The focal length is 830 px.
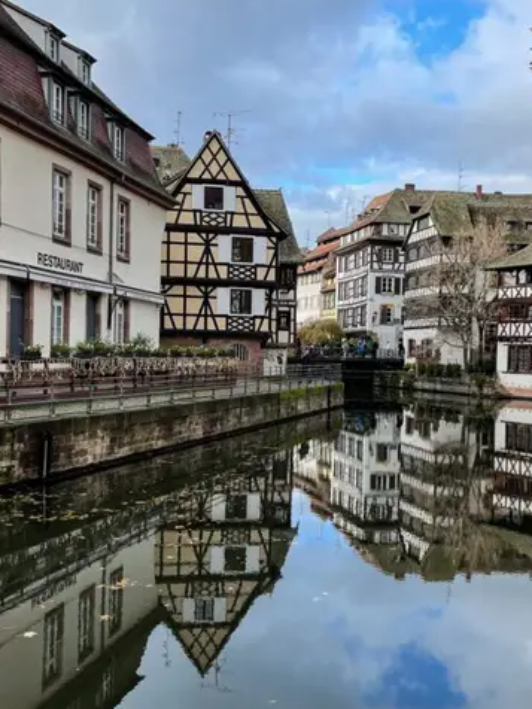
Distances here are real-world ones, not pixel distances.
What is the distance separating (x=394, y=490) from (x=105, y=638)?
12.2 metres

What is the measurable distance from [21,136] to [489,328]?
40.3 m

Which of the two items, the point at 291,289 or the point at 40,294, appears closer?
the point at 40,294

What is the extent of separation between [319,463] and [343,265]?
55.1 metres

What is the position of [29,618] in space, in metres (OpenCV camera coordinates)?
(-2.58, 2.88, 9.09)

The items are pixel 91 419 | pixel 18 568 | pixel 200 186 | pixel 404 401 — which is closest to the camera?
pixel 18 568

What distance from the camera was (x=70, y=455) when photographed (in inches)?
658

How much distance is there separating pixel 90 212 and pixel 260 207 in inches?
613

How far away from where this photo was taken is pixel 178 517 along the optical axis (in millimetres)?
14428

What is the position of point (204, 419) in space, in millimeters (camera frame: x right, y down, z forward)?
(-1763, 1889, 24140)

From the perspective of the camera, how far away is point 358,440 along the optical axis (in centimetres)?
2987

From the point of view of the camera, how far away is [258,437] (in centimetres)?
2801

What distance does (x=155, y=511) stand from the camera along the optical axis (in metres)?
14.7

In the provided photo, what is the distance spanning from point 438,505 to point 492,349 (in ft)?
132

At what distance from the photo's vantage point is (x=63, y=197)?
82.8 feet

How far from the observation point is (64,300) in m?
25.5

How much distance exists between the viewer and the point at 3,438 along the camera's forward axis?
14.8m

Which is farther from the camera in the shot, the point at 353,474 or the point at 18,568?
the point at 353,474

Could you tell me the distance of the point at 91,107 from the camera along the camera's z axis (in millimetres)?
27506

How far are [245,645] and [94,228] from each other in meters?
20.8

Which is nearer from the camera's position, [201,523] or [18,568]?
[18,568]

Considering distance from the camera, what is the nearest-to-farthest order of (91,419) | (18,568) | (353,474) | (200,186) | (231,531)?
(18,568), (231,531), (91,419), (353,474), (200,186)

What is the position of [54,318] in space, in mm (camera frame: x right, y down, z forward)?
(-6245, -1074, 24840)
